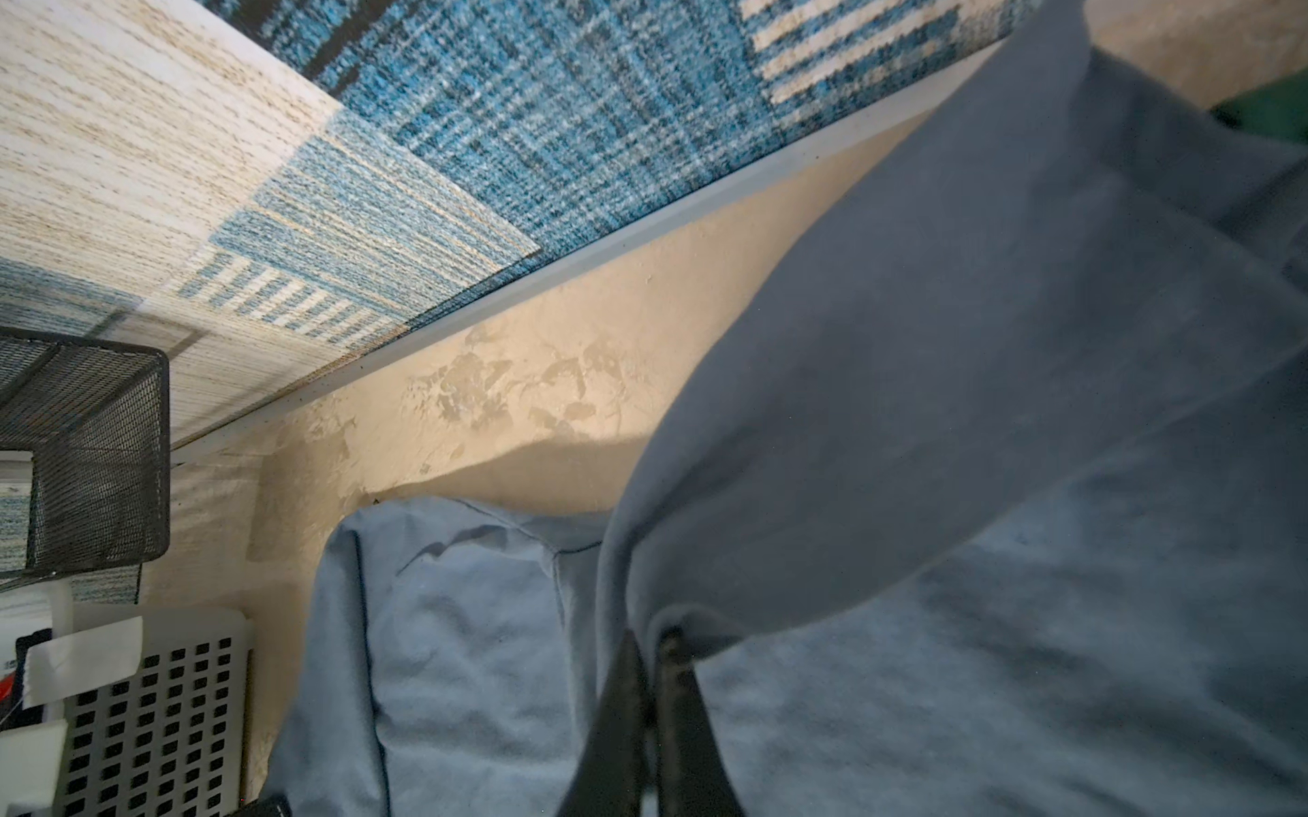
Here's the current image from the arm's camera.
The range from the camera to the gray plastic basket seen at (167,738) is 282 mm.
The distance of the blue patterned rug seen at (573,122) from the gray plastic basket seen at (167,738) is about 413 mm.
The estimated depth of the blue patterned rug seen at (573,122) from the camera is 197 mm.
